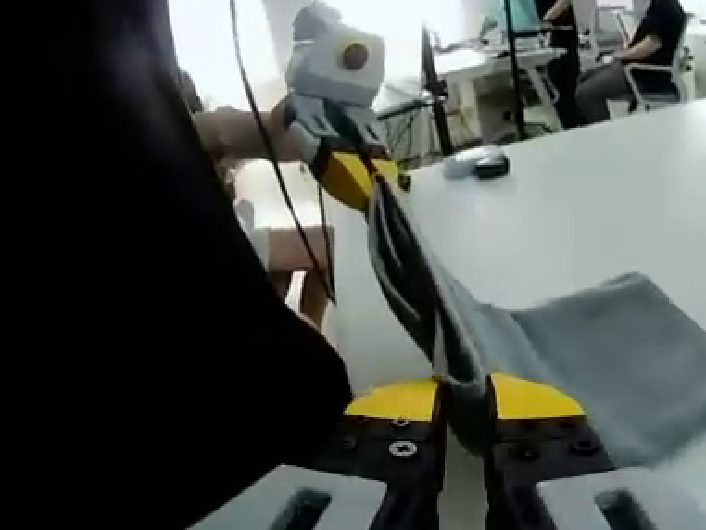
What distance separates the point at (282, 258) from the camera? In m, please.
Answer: approximately 1.162 m
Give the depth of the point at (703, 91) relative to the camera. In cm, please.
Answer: approximately 194.5 cm
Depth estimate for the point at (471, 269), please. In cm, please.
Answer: approximately 45.7 cm
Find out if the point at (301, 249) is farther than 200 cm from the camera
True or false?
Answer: false
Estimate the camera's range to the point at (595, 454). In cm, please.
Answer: approximately 6.4 cm
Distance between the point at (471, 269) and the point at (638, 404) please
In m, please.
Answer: approximately 0.263 m
